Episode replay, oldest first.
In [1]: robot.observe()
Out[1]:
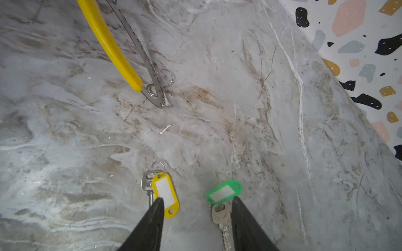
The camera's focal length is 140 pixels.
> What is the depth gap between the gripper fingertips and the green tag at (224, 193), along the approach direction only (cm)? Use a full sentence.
Along the gripper's pointing direction, the green tag at (224, 193) lies ahead of the fingertips by 5.3cm.
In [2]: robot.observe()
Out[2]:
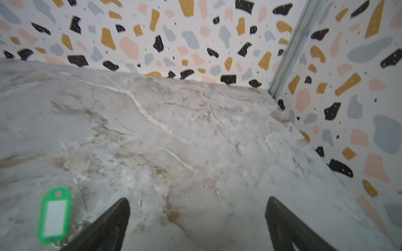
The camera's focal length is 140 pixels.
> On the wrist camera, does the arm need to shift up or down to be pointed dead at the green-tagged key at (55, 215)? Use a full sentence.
In the wrist camera image, pointing straight at the green-tagged key at (55, 215) requires the gripper to move down.
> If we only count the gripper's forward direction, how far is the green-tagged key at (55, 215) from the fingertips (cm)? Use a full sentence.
In the gripper's forward direction, the gap from the tips to the green-tagged key at (55, 215) measures 2.5cm.
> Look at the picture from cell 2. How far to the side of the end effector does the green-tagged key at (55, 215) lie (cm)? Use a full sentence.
I need to move sideways to line up with the green-tagged key at (55, 215), and the move is 13.7cm to the left.
